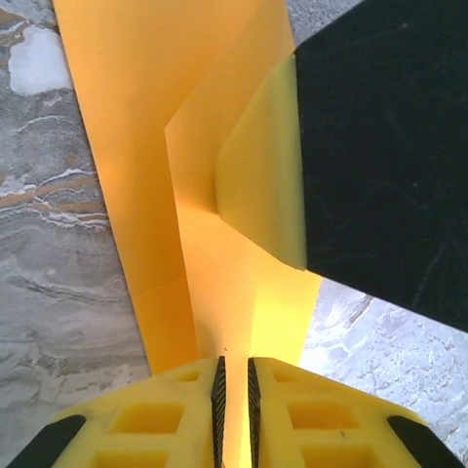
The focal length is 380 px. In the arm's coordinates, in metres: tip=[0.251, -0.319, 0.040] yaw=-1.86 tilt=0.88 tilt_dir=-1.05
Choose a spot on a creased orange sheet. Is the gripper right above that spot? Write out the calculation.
Creased orange sheet: pixel (169, 72)
Spot straight below the gripper: (184, 364)
Error right in the image ≈ -0.009 m
Error up in the image ≈ 0.087 m
Image right, in the arm's axes = (cos(yaw), sin(yaw)) = (cos(-1.86), sin(-1.86)) = (-0.285, -0.958)
Image up, in the arm's axes = (-sin(yaw), cos(yaw)) = (0.958, -0.285)
Move = error right × image right + error up × image up = -0.009 × (-0.285, -0.958) + 0.087 × (0.958, -0.285) = (0.086, -0.016) m
New position = tip + move = (0.251, -0.319) + (0.086, -0.016) = (0.337, -0.335) m
Length of the move = √(0.086² + (-0.016)²) = 0.087 m
Lined up (within 0.02 m)? 0.087 ≥ 0.02, so no
